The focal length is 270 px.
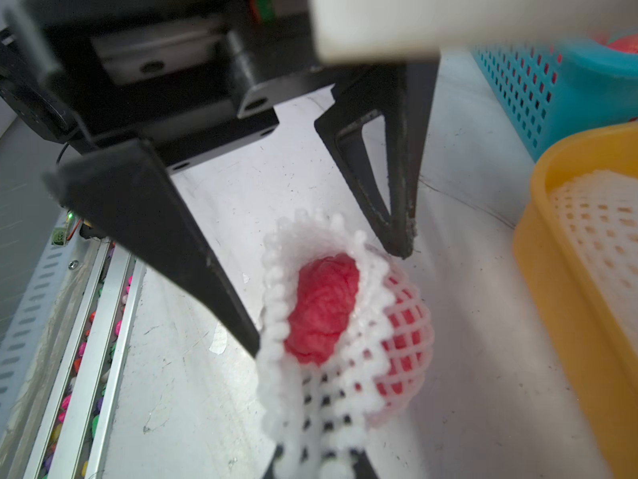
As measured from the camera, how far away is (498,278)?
19.1 centimetres

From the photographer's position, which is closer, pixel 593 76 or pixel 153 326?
pixel 593 76

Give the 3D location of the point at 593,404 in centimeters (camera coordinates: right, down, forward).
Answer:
(13.3, 7.4, 13.2)

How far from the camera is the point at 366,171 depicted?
135 mm

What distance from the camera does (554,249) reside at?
0.14m

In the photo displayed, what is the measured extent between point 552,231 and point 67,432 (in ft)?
1.11

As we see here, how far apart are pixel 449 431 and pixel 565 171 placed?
164 millimetres

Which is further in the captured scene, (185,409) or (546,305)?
(185,409)

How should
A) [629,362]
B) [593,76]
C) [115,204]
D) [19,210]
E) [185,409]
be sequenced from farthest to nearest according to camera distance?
[19,210]
[185,409]
[593,76]
[629,362]
[115,204]

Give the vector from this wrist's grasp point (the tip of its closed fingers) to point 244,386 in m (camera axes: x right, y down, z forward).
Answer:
(-0.051, 0.046, 0.092)

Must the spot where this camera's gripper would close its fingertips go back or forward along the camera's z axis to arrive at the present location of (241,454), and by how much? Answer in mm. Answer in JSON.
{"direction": "forward", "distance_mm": 73}

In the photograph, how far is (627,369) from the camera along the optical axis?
0.10 m

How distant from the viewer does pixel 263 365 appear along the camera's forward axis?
0.265 ft

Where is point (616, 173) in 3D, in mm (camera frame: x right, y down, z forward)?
(178, -37, 162)

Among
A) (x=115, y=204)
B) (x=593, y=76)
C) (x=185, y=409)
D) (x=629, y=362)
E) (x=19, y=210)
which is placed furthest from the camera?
(x=19, y=210)

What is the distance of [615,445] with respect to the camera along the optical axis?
0.12 metres

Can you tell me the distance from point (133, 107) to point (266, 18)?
0.04 metres

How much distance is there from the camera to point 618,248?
0.12 meters

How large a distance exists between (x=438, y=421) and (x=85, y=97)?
0.20 m

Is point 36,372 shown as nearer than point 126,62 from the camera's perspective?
No

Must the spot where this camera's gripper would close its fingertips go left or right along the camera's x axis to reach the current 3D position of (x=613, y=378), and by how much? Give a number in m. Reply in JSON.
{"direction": "right", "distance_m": 0.122}

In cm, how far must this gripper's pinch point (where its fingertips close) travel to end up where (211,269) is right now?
5.4

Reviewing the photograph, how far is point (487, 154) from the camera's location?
245mm

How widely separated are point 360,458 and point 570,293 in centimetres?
13.2

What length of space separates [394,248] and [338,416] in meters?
0.08

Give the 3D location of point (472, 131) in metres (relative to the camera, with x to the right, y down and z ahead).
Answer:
(0.150, -0.098, 0.262)

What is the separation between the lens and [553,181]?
172 mm
